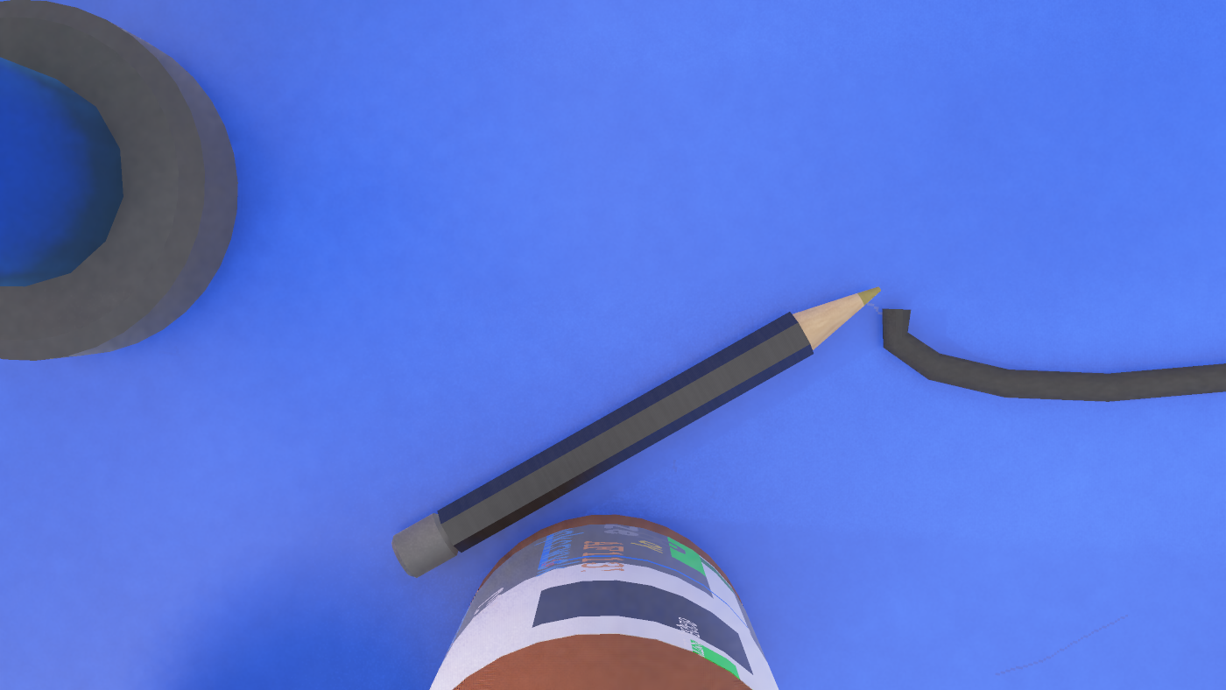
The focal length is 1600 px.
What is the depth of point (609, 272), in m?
0.339
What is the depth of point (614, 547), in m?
0.295
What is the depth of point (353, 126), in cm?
33.9
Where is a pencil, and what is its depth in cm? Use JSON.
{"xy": [621, 434], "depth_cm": 33.1}
